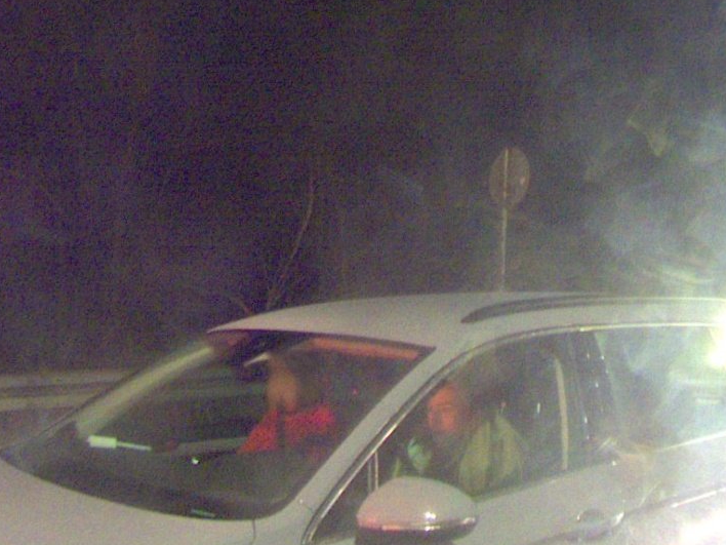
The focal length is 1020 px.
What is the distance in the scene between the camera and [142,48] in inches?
658

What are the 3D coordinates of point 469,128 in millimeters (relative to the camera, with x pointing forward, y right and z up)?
(23987, 2498, 3228)

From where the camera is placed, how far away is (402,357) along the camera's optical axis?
9.69 ft

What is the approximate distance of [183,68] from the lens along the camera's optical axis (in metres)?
18.5

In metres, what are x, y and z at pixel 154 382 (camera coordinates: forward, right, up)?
(3.50, -0.72, -0.37)

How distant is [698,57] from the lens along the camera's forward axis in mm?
26136

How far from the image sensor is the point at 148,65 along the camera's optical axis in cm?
1681

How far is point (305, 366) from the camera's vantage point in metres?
3.46

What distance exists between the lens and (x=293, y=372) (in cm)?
344

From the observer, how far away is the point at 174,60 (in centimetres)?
1681

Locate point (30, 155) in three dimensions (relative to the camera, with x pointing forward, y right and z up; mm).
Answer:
(17948, -5890, 1975)

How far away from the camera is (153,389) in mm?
3525

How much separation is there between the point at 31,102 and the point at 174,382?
619 inches
